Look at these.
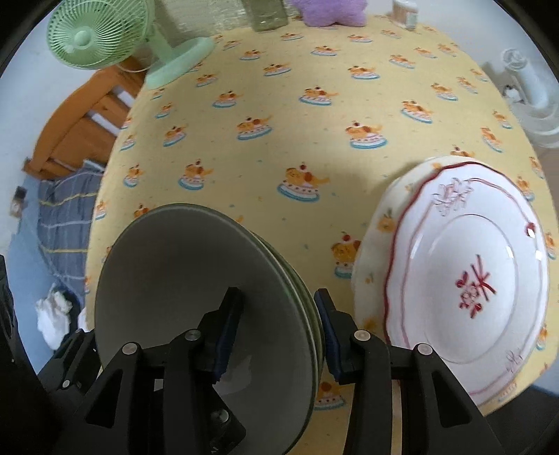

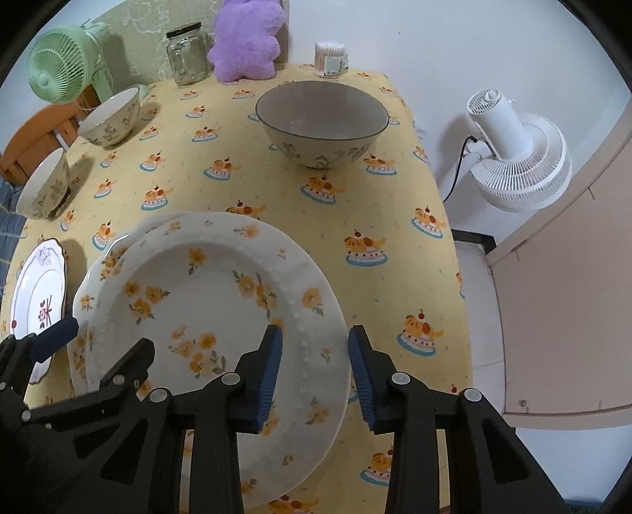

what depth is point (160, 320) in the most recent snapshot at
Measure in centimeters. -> Roughly 14.5 centimetres
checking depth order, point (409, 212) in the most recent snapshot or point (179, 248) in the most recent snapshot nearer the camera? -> Point (179, 248) in the most recent snapshot
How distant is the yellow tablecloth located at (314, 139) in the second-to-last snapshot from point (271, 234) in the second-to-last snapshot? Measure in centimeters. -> Roughly 10.1 centimetres
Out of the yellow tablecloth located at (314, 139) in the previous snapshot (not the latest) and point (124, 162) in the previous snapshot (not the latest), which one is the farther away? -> Point (124, 162) in the previous snapshot (not the latest)
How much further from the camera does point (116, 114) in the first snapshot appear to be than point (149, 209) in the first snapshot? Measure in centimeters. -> Roughly 24.5 centimetres
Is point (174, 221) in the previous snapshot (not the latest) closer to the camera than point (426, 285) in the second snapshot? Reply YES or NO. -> YES
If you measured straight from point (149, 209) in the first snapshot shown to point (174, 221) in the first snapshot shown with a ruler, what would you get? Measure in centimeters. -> Roughly 16.7 centimetres
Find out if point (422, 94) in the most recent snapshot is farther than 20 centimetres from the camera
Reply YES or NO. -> YES
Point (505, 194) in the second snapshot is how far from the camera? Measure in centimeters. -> Roughly 36.9 centimetres
